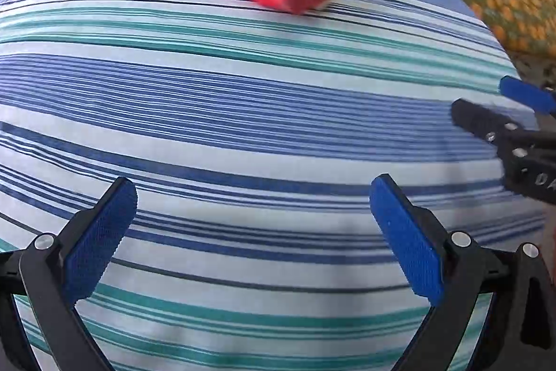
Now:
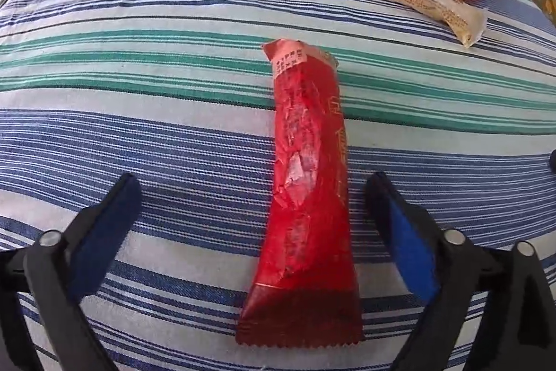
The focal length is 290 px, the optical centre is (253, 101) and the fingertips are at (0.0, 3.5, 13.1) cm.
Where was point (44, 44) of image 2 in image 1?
[14, 18]
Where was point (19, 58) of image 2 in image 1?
out of view
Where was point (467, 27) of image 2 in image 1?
out of view
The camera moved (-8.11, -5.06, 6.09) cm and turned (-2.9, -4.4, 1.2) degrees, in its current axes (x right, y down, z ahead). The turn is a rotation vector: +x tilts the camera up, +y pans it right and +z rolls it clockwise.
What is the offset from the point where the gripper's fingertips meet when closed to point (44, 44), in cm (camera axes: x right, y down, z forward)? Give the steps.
In image 1: (14, 18)
Lens distortion: too large to triangulate
Depth by eye ≈ 17.0 cm
Right of the camera ≈ -15.5 cm
Down from the camera ≈ -4.2 cm
From the fingertips = (right, down, depth) − fingertips = (-15.5, -4.2, 17.0) − (0.0, 3.5, 13.1) = (-15.5, -7.7, 3.9) cm
Between the fingers? no
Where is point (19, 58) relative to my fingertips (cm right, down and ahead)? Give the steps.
In image 1: out of view, so can't triangulate
Depth by eye ≈ 16.2 cm
Right of the camera ≈ -17.5 cm
Down from the camera ≈ -3.2 cm
From the fingertips = (right, down, depth) − fingertips = (-17.5, -3.2, 16.2) − (0.0, 3.5, 13.1) = (-17.5, -6.7, 3.1) cm
Between the fingers? no
